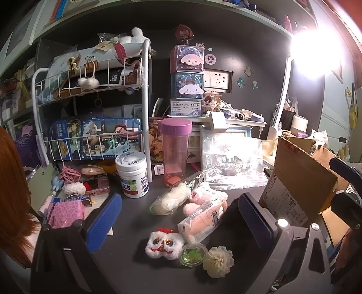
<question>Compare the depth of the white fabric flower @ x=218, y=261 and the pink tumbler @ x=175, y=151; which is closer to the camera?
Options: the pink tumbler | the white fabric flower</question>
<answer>the white fabric flower</answer>
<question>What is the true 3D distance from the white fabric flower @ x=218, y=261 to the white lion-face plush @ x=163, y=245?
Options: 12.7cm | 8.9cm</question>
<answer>8.9cm</answer>
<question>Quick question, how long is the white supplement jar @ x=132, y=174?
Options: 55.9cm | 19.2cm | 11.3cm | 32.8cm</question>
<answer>11.3cm</answer>
